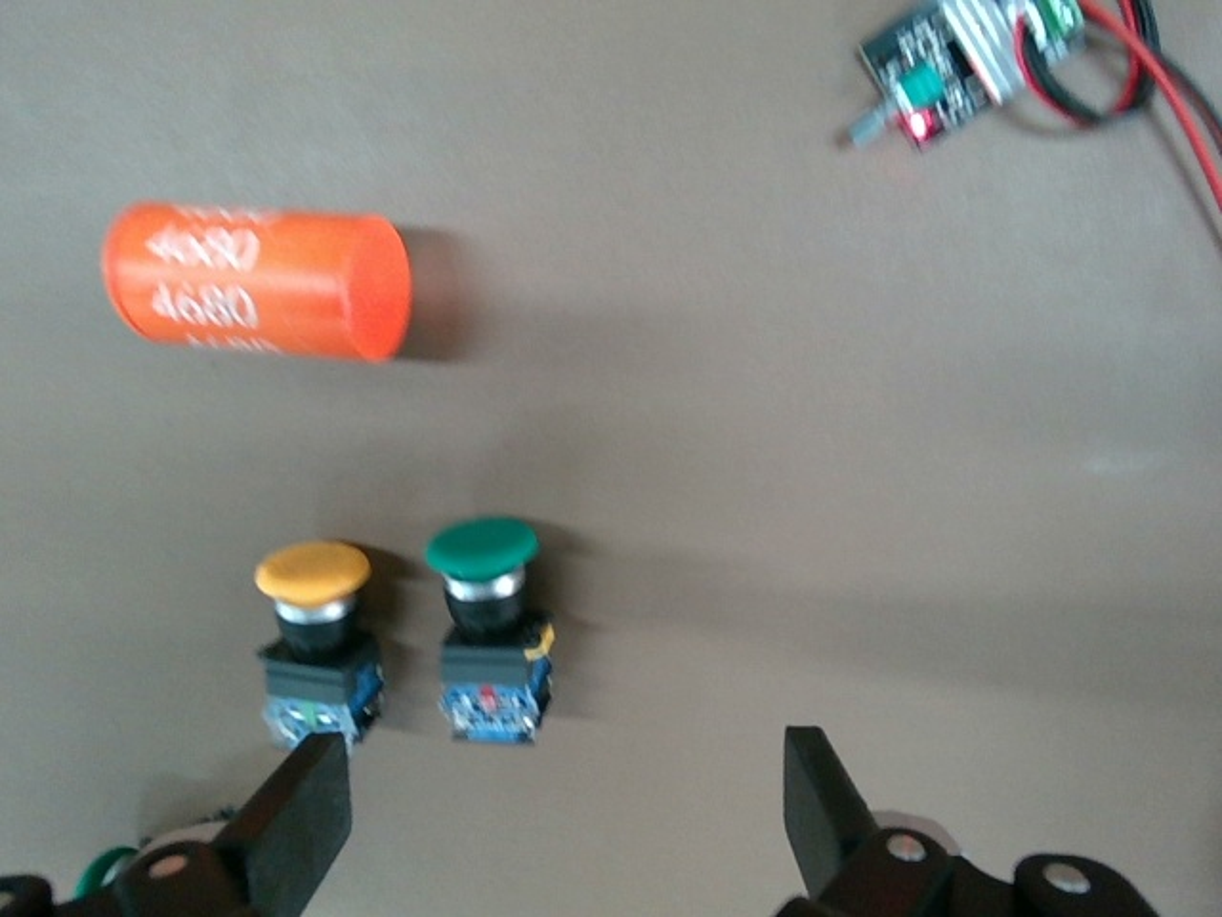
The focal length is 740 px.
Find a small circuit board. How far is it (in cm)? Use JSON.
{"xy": [944, 65], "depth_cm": 20.8}
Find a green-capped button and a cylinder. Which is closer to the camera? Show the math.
Green-capped button: at (482, 549), depth ≈ 25.3 cm
Cylinder: at (264, 281), depth ≈ 22.3 cm
Comparison: 22.3 < 25.3
Answer: cylinder
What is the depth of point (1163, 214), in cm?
21.5
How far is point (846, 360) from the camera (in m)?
0.241
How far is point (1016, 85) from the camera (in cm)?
20.4
